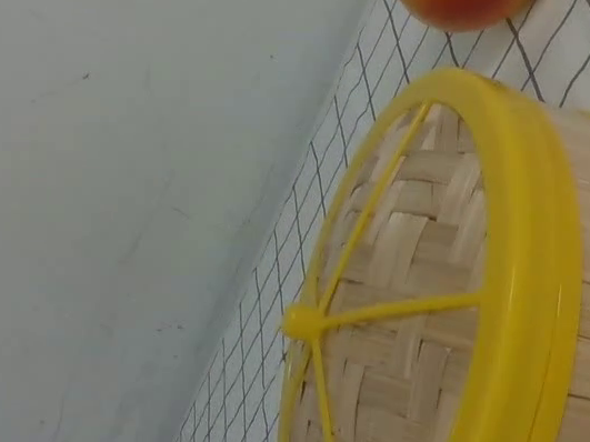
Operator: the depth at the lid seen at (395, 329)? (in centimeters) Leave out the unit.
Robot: 36.2
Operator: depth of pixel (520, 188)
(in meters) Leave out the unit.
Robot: 0.332
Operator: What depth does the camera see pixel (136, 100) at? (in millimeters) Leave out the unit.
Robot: 854
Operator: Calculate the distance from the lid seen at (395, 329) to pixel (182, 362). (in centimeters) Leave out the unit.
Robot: 64.5
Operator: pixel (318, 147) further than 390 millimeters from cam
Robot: Yes
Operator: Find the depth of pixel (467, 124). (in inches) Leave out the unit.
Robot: 14.6
